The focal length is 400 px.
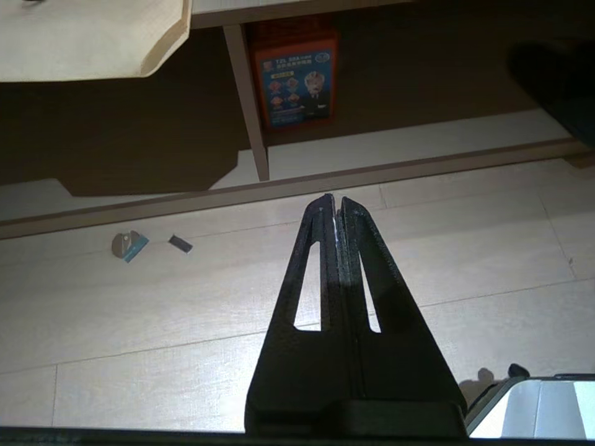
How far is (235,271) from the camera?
0.74 meters

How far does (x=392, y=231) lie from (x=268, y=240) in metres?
0.23

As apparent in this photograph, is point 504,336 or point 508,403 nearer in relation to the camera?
point 508,403

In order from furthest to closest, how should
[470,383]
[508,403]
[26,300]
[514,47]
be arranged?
[514,47], [26,300], [470,383], [508,403]

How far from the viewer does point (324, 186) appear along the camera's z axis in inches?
30.61

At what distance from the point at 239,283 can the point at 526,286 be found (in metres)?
0.52

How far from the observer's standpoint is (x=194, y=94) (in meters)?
0.81

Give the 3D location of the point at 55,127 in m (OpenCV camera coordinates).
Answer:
(-0.472, -0.187, 0.790)

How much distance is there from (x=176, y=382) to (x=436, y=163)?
604 millimetres

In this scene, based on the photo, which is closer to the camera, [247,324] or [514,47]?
[247,324]

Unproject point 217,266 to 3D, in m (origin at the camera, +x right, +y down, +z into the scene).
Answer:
(-0.148, 0.080, 0.747)

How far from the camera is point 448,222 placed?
768 millimetres

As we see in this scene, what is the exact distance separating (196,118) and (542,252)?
0.70 metres

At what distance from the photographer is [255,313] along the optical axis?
2.329ft

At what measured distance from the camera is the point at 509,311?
27.50 inches

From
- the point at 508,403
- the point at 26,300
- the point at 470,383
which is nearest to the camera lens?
the point at 508,403

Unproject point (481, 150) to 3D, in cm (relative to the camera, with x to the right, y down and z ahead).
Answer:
(34.0, -13.5, 74.4)

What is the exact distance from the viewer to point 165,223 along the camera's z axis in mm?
786

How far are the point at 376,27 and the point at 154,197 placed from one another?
0.58m

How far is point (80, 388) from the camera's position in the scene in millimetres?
669

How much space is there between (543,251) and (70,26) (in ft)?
2.63

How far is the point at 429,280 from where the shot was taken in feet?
2.38

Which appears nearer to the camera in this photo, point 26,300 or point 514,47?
point 26,300
